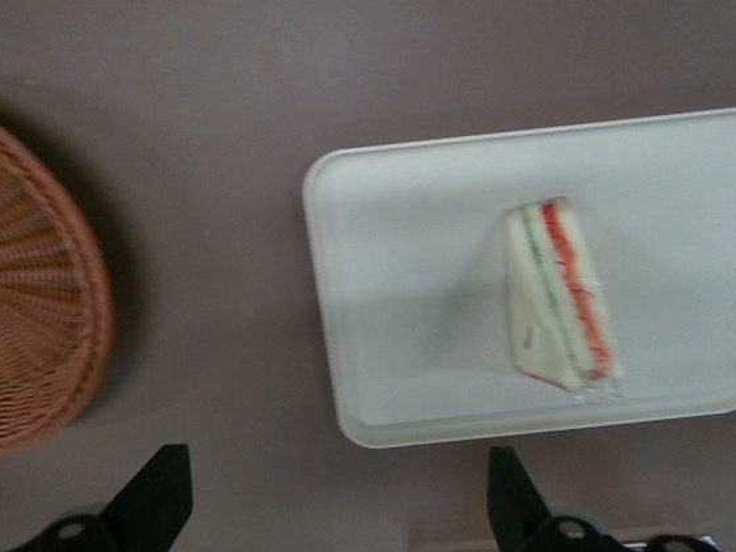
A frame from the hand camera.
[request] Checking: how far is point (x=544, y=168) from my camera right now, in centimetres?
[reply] About 38.8 cm.
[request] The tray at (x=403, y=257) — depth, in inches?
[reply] About 16.2 in.
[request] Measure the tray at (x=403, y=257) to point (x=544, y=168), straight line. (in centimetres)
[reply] About 12.9 cm.
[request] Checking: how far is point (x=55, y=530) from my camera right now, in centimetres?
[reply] About 10.2 cm.
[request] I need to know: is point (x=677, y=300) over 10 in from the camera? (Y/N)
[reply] Y.
